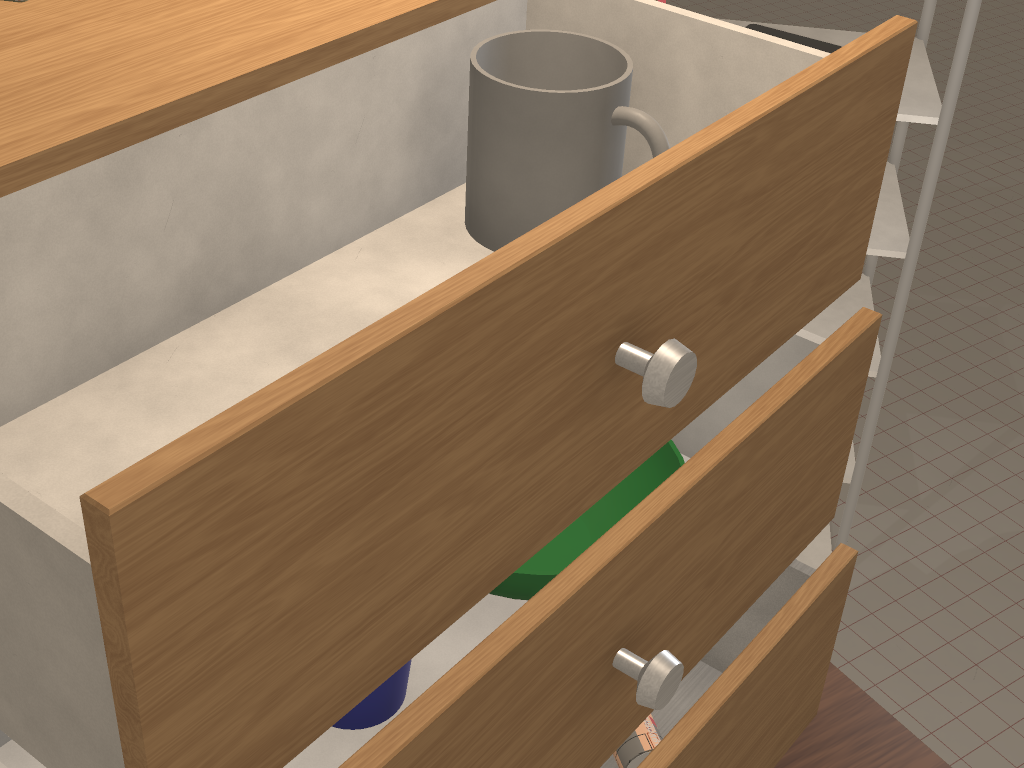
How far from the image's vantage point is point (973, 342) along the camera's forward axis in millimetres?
2955

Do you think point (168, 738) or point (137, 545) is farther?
point (168, 738)

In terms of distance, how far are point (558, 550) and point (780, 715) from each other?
0.182 metres

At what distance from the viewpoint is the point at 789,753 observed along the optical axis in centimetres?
92.6

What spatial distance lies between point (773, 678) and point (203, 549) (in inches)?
19.49

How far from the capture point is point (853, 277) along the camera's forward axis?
75.8 cm

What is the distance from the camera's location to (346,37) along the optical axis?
597mm

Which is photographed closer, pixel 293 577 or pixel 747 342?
pixel 293 577

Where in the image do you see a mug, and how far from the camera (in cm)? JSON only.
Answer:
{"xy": [545, 130], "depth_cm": 72.0}

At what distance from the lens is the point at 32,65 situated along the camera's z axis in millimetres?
554

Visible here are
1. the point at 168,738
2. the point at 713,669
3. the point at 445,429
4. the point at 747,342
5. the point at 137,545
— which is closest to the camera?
the point at 137,545

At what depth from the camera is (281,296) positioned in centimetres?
72.2

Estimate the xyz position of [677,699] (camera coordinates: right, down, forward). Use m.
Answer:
(0.112, 0.213, 0.941)

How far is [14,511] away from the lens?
1.307 feet

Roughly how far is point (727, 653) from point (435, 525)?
506 millimetres

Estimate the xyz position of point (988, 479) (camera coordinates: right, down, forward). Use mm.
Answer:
(878, 176, 2571)

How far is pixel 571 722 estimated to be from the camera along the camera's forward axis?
632 mm

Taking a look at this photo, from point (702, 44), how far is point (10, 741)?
50.5 cm
